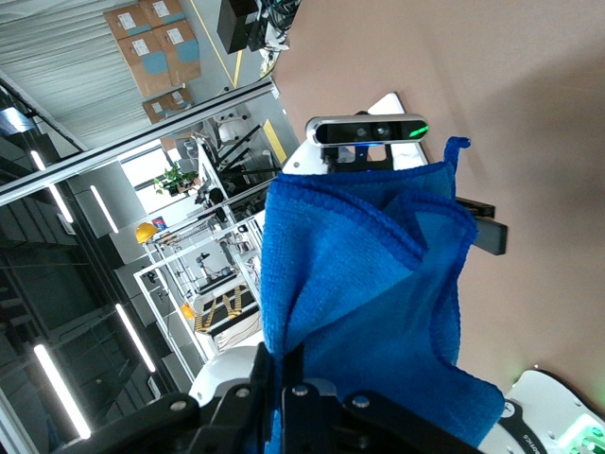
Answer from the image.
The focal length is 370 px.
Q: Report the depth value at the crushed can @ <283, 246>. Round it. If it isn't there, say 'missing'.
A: missing
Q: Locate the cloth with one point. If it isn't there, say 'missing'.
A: <369, 284>
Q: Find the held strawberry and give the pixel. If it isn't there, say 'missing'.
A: missing
